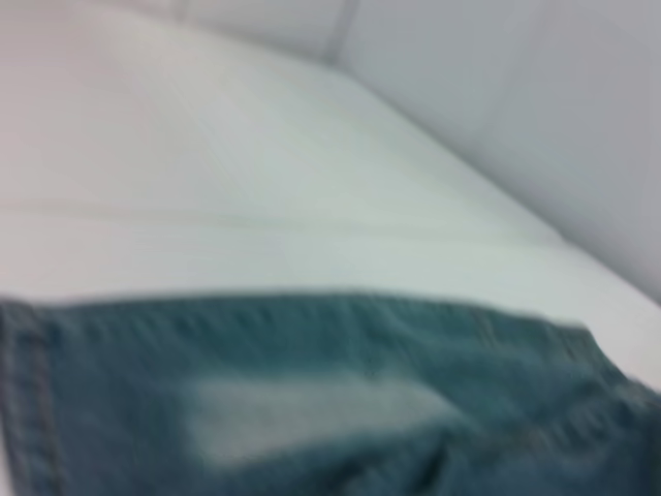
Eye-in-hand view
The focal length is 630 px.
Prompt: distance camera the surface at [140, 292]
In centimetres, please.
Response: 39.4 centimetres

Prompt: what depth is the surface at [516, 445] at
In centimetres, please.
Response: 40.7 centimetres

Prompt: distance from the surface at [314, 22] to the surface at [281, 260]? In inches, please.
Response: 33.2 inches

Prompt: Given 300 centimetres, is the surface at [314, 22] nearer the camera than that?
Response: yes

